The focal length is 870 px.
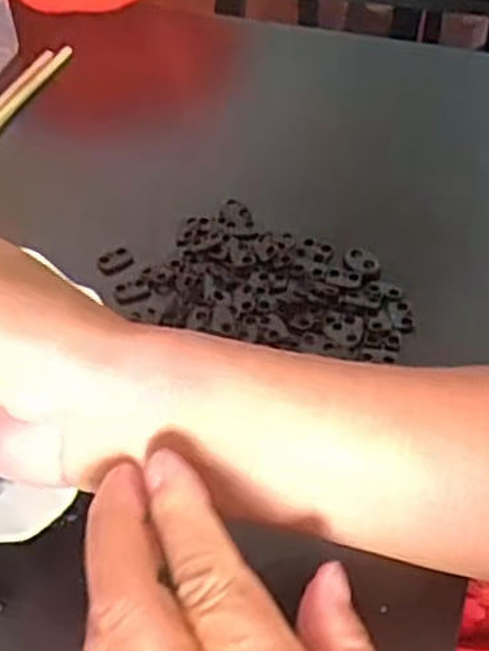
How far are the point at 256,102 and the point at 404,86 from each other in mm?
120

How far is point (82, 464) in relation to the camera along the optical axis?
0.868 feet

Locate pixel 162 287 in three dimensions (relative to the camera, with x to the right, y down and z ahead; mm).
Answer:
(-43, -19, 457)

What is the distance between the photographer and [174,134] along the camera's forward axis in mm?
740

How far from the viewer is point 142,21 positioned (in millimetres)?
657

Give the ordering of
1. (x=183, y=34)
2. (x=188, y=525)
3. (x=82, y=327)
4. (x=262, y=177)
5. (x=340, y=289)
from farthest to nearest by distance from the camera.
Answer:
(x=262, y=177)
(x=183, y=34)
(x=340, y=289)
(x=82, y=327)
(x=188, y=525)

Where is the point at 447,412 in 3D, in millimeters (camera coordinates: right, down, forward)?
(67, 29, 288)

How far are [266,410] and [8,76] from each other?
17.81 inches

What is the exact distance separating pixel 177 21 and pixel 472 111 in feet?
0.740

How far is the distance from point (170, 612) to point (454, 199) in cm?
56.9

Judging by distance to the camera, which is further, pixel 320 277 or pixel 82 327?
pixel 320 277

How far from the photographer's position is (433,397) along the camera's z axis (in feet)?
0.954

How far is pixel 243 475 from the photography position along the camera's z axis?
0.896 feet

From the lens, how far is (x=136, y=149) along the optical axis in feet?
2.449

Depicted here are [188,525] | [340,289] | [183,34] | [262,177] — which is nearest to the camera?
[188,525]

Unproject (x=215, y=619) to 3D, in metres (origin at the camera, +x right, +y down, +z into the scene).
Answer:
(-0.007, 0.076, 0.221)

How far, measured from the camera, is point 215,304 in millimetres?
439

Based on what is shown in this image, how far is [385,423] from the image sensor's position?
0.281 meters

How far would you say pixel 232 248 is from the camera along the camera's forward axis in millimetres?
467

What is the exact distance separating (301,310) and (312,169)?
1.108 feet

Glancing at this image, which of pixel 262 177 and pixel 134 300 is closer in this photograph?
pixel 134 300

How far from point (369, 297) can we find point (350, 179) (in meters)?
0.324

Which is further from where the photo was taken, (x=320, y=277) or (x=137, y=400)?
(x=320, y=277)
